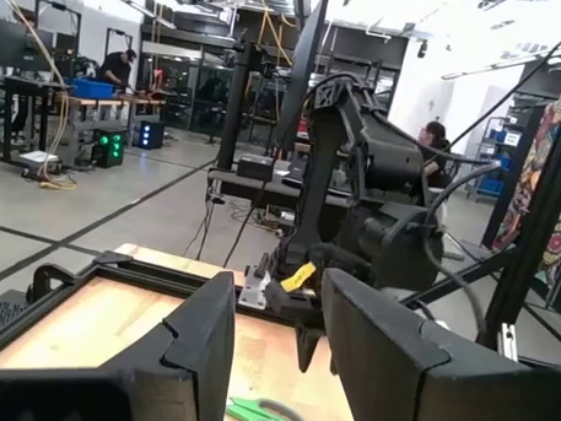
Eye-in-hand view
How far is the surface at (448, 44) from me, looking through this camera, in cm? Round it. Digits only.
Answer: 491
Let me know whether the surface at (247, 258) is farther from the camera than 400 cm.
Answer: Nope.
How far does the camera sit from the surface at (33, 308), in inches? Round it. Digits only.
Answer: 22
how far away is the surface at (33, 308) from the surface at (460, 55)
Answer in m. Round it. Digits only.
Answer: 5.38
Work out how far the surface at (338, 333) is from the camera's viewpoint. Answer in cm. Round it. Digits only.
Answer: 9
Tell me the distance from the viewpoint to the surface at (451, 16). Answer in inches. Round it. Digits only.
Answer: 190
